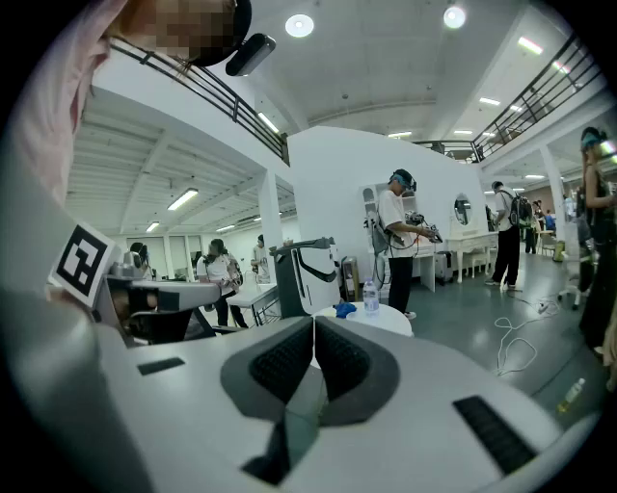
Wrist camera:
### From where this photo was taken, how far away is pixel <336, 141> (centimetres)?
Approximately 262 cm

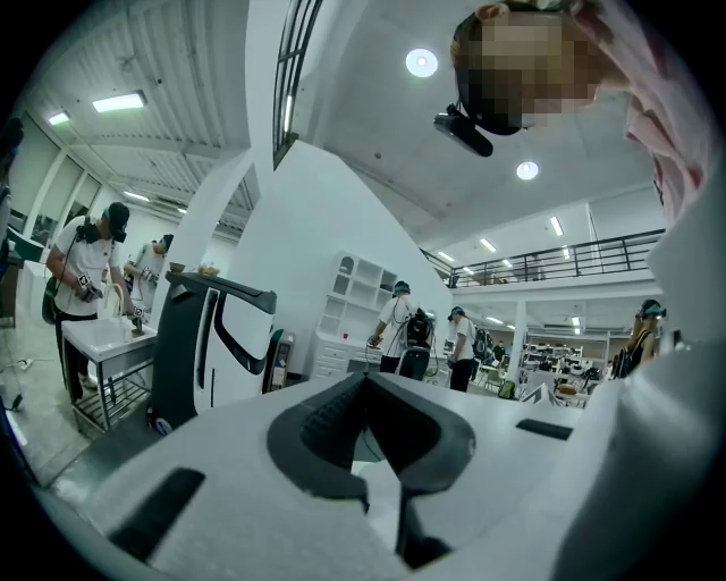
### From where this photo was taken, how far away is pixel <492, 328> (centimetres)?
Approximately 593 cm

